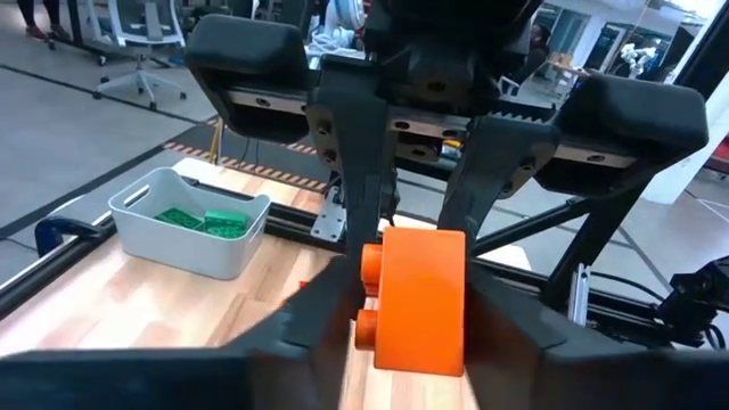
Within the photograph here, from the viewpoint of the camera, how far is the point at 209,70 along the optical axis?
13.9cm

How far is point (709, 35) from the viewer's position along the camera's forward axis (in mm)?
434

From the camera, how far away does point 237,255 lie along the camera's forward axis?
1.692ft

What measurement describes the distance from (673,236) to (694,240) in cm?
20.2

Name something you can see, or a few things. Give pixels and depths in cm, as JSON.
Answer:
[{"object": "orange block", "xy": [422, 298], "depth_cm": 8.6}, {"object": "grey bin", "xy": [228, 255], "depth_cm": 50.7}]

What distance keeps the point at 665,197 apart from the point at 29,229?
15.924ft

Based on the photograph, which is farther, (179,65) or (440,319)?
(179,65)

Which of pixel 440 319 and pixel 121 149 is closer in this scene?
pixel 440 319

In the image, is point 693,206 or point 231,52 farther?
point 693,206

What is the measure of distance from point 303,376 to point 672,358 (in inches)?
1.79

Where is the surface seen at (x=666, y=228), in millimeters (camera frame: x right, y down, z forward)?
(2612, 174, 3184)

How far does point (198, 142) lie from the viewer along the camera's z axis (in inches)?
105.55

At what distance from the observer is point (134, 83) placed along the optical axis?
3273 mm

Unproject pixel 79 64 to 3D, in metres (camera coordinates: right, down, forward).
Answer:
(-2.723, -1.361, 3.444)

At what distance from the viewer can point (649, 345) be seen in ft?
2.160

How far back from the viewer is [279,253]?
614mm

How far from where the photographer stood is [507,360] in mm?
69

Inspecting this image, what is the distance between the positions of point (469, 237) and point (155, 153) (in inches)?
107.82
